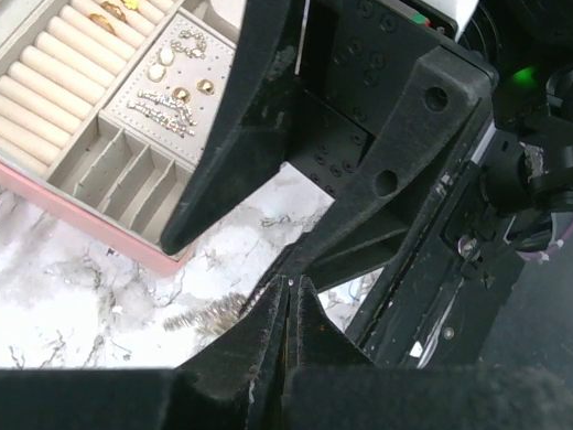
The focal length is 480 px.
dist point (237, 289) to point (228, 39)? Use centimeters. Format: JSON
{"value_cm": 20.9}
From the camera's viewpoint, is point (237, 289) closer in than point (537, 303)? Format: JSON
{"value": true}
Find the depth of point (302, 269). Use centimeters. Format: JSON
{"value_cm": 17.8}
